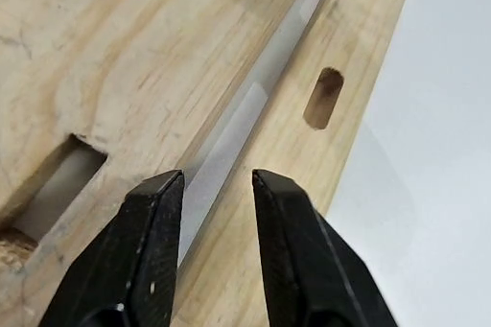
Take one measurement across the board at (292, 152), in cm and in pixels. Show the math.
True size ≈ 3.9 cm
Edge pixels: (251, 138), (341, 170)
Size in the image = √((341 − 251)² + (170 − 138)²) = 96 px
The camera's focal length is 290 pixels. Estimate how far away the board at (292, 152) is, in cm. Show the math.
Depth = focal length × true size / size in the image = 290 × 3.9 / 96 = 11.8 cm
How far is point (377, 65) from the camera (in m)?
0.135
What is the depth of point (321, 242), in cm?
6.3
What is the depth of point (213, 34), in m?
0.128
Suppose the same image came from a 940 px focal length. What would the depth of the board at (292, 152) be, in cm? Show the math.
Depth = focal length × true size / size in the image = 940 × 3.9 / 96 = 38.2 cm
